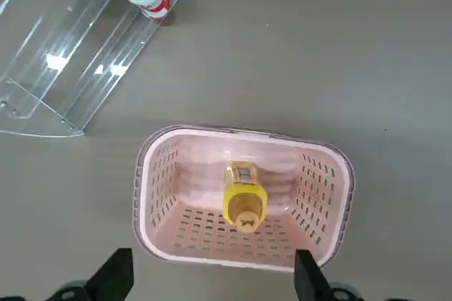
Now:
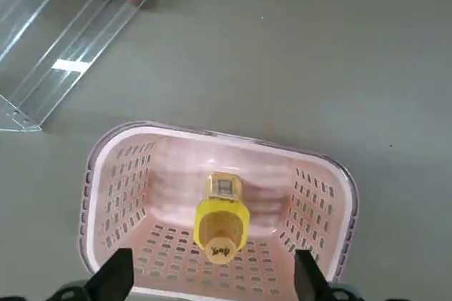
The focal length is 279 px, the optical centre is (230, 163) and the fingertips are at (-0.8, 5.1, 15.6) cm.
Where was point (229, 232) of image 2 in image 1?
[253, 208]
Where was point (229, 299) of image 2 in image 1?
[253, 263]
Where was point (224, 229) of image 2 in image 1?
[248, 206]
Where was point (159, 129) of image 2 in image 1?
[190, 130]
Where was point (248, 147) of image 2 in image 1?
[262, 140]
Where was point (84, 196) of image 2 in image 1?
[135, 186]
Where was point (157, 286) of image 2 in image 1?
[194, 255]
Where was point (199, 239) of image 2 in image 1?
[228, 215]
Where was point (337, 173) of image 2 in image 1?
[337, 157]
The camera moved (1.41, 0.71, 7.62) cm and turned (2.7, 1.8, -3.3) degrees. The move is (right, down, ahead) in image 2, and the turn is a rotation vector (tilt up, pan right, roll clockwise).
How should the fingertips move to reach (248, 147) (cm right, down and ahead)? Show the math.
Same point in image 1: (262, 140)
Lens distortion: small
Corrected for the turn = (262, 140) rotated by (-2.7, -1.8, 3.3) degrees = (254, 155)
Disparity in y = 155 - 147 = 8 px, too small to triangulate
Estimated depth ≈ 29.8 cm
Right of the camera = (x - centre x) * depth / focal length = (248 - 230) * 29.8 / 279 = 1.9 cm
Down from the camera = (y - centre y) * depth / focal length = (147 - 163) * 29.8 / 279 = -1.7 cm
Offset = (right, down, depth) - fingertips = (1.9, -1.7, 29.8) - (-0.8, 5.1, 15.6) = (2.7, -6.8, 14.2) cm
Between the fingers? no
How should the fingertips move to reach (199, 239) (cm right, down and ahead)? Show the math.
Same point in image 1: (228, 215)
Lens distortion: small
Corrected for the turn = (228, 215) rotated by (-2.7, -1.8, 3.3) degrees = (216, 228)
Disparity in x = 216 - 199 = 17 px
Pixels from centre = 216 - 230 = -14 px
Depth = (focal length * move right - pixels from centre * move ahead) / disparity = (279 * 1.41 - (-14) * 7.62) / 17 = (393.39 - (-106.68)) / 17 = 500.07 / 17 = 29.4 cm
Right of the camera = (x - centre x) * depth / focal length = (199 - 230) * 29.4 / 279 = -3.3 cm
Down from the camera = (y - centre y) * depth / focal length = (239 - 163) * 29.4 / 279 = 8.0 cm
Offset = (right, down, depth) - fingertips = (-3.3, 8.0, 29.4) - (-0.8, 5.1, 15.6) = (-2.5, 2.9, 13.8) cm
Between the fingers? no
